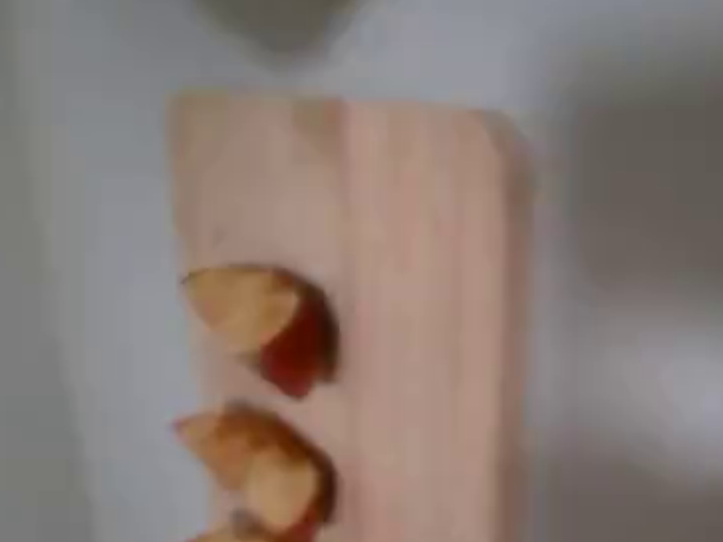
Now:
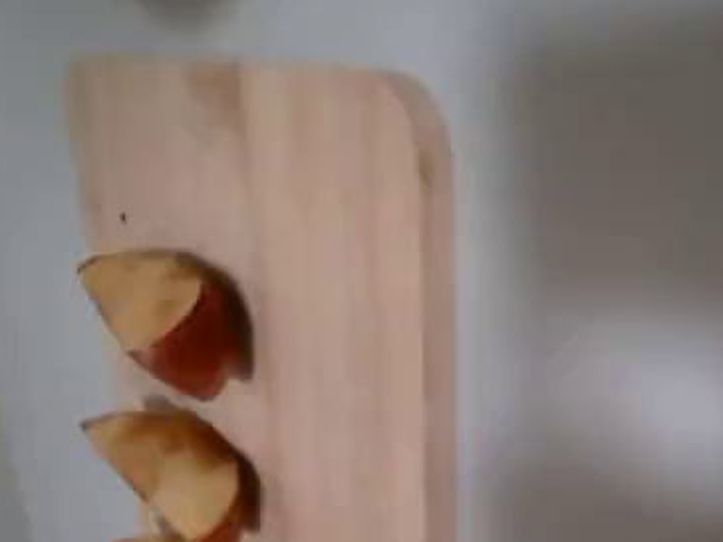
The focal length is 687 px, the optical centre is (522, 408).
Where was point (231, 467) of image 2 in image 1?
[312, 464]
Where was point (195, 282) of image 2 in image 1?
[292, 294]
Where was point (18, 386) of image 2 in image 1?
[98, 391]
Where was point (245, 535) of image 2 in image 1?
[320, 528]
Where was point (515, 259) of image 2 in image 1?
[588, 274]
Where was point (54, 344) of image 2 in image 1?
[137, 352]
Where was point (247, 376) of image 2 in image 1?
[332, 379]
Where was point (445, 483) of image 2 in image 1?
[514, 478]
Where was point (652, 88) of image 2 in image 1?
[719, 126]
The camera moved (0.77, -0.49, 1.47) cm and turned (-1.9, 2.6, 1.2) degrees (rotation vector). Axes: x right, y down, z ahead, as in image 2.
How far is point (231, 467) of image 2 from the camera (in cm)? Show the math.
In image 1: (312, 464)
Lens distortion: small
Without the rotation = (312, 464) rotated by (1.9, -2.6, -1.2) degrees = (279, 447)
Shift in x = 279 - 231 = 48 px
Pixels from centre = 279 - 522 = -243 px
Depth = (focal length * move right - pixels from centre * move ahead) / shift = (687 * 0.77 - (-243) * 1.47) / 48 = (528.99 - (-357.21)) / 48 = 886.2 / 48 = 18.5 cm
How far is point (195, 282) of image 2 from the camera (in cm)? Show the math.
In image 1: (292, 294)
Lens distortion: small
Without the rotation = (292, 294) rotated by (1.9, -2.6, -1.2) degrees = (253, 274)
Shift in x = 253 - 195 = 58 px
Pixels from centre = 253 - 522 = -269 px
Depth = (focal length * move right - pixels from centre * move ahead) / shift = (687 * 0.77 - (-269) * 1.47) / 58 = (528.99 - (-395.43)) / 58 = 924.42 / 58 = 15.9 cm
